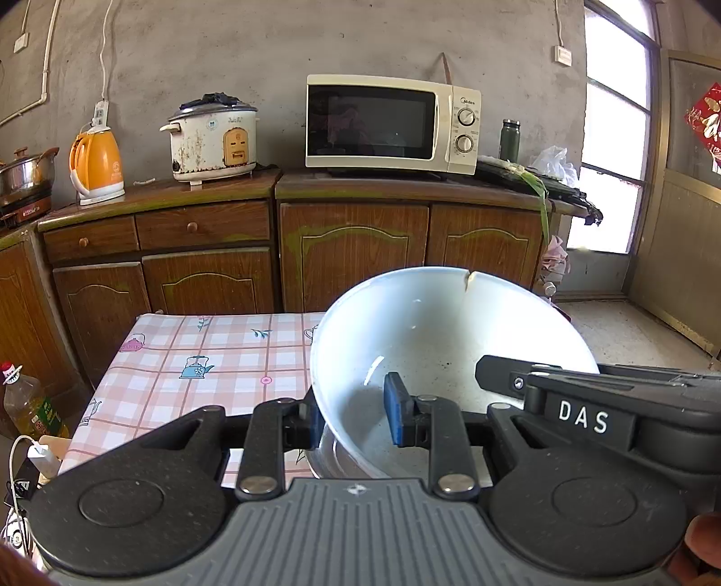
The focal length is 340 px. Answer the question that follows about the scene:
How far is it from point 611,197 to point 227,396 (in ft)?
6.299

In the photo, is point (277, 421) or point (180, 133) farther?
point (180, 133)

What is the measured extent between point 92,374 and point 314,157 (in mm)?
900

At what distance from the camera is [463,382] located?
152 millimetres

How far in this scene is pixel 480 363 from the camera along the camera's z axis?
14.7cm

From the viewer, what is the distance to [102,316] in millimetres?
694

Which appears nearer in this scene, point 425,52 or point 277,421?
point 277,421

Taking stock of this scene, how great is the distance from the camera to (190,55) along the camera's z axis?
0.755 meters

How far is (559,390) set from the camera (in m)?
0.082

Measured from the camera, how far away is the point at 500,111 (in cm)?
97.6

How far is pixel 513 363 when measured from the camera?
0.131m

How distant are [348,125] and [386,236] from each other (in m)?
0.261

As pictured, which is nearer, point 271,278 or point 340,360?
point 340,360

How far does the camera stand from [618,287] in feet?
5.293

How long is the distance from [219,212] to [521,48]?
3.885ft

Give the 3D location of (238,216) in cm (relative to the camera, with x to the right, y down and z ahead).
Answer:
(-25.1, -19.1, 65.6)

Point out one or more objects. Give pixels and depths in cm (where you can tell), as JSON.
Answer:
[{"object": "orange kettle", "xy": [97, 167], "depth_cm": 61.7}, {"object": "pink checked table", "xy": [203, 352], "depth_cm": 50.1}, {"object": "microwave", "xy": [388, 121], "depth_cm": 65.7}, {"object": "steel bowl", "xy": [334, 460]}, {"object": "oil bottle", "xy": [29, 401]}, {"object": "large white bowl", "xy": [433, 338], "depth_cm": 15.7}]

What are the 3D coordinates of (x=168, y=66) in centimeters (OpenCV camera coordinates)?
(-62.4, -78.9, 75.6)
